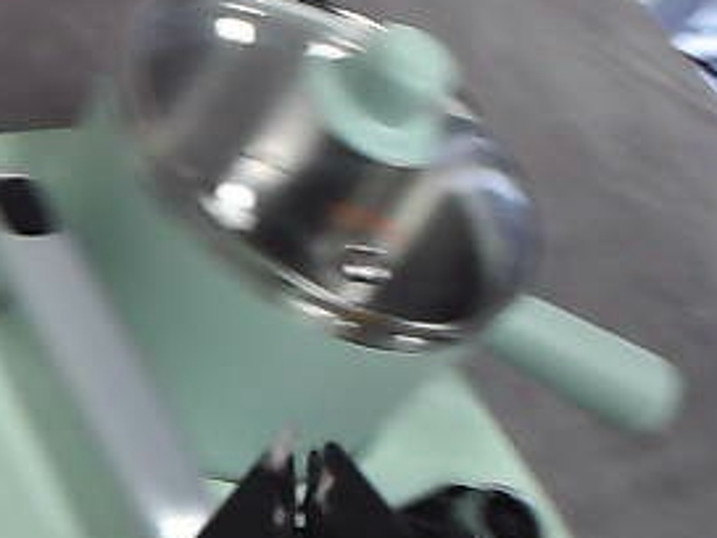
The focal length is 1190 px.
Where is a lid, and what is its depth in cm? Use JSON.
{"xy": [301, 130], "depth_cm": 37.9}
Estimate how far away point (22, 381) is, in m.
0.331
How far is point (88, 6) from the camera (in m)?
0.632
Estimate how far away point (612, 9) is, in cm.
100.8
